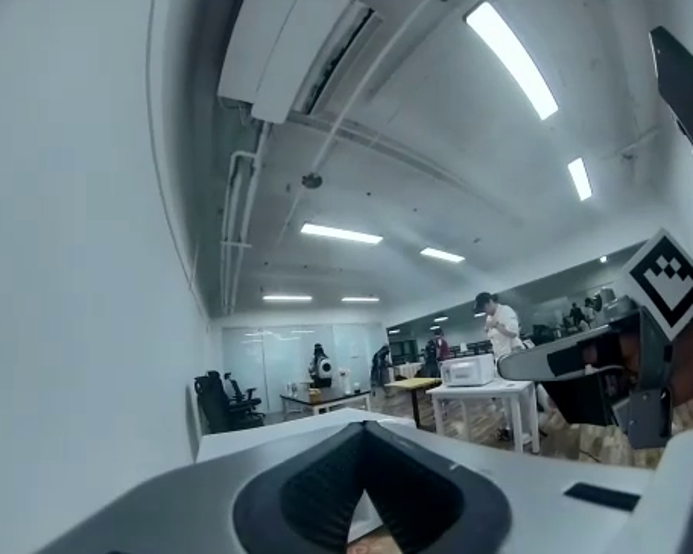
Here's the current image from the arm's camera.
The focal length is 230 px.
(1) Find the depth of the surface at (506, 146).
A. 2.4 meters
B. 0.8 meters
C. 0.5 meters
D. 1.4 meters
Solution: A. 2.4 meters
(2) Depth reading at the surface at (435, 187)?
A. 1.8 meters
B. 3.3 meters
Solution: B. 3.3 meters
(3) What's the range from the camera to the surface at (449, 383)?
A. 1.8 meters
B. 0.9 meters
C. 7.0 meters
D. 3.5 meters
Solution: A. 1.8 meters
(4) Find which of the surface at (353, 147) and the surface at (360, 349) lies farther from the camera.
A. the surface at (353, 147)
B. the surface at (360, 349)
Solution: B. the surface at (360, 349)
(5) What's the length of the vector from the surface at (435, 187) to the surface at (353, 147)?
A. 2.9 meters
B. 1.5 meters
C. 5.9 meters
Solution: B. 1.5 meters
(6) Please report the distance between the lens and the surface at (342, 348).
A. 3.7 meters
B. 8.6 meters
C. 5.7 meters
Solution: C. 5.7 meters
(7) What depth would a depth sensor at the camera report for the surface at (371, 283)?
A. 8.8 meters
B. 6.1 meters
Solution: B. 6.1 meters
